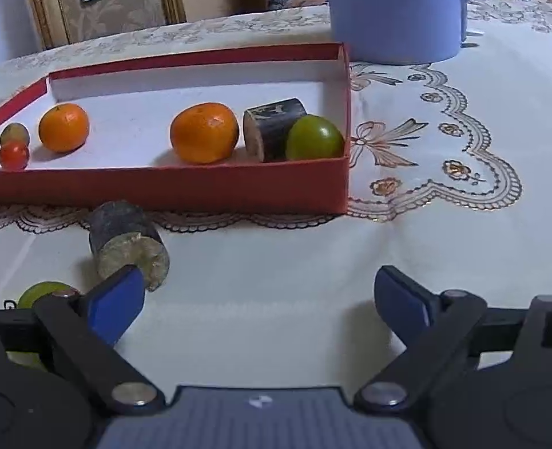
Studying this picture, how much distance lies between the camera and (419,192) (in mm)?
222

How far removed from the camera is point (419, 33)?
1.204ft

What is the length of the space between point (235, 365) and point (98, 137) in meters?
0.246

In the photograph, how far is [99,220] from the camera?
0.185 metres

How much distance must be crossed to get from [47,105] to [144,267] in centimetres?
30.7

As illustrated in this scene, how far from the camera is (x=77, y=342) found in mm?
72

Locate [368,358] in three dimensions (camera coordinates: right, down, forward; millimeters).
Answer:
(34, 50, 150)

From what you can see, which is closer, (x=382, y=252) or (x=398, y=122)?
(x=382, y=252)

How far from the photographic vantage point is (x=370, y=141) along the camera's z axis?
272mm

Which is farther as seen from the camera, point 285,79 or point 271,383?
point 285,79

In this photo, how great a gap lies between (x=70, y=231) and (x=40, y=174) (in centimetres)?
3.9

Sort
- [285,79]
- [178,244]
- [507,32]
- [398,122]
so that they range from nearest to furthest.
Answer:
[178,244], [398,122], [285,79], [507,32]

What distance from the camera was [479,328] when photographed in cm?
8.4

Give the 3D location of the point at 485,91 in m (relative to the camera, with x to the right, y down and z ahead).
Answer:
(0.177, -0.106, 0.314)

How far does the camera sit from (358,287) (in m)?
0.178

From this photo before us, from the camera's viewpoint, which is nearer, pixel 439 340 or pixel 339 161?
pixel 439 340

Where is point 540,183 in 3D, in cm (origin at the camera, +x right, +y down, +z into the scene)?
(15.5, -1.9, 21.4)

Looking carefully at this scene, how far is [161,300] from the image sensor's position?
0.610ft

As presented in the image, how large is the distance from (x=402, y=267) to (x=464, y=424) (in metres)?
0.135

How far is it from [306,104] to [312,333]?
20.7cm

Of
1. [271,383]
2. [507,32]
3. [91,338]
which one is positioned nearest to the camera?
[91,338]

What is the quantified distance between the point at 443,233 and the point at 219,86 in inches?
9.94

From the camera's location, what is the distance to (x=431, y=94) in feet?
1.032
